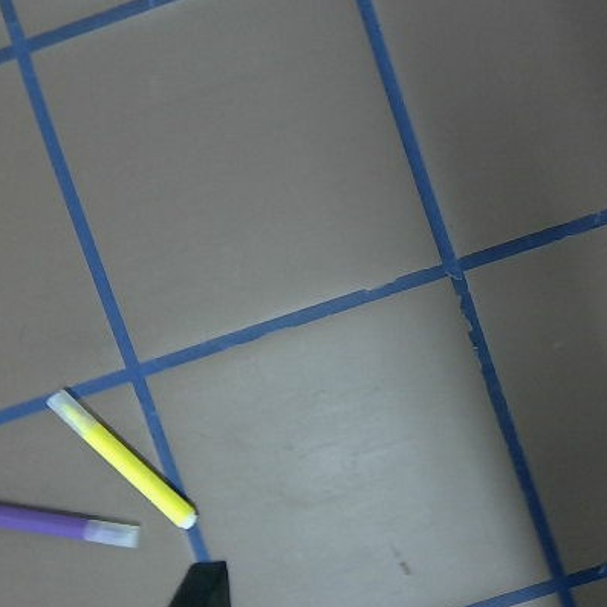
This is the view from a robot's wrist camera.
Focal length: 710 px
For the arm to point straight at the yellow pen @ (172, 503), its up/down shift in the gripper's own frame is 11.0 centimeters down.
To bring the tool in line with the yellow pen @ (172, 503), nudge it left.
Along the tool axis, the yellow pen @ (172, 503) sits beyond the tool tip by 33.5 centimeters.
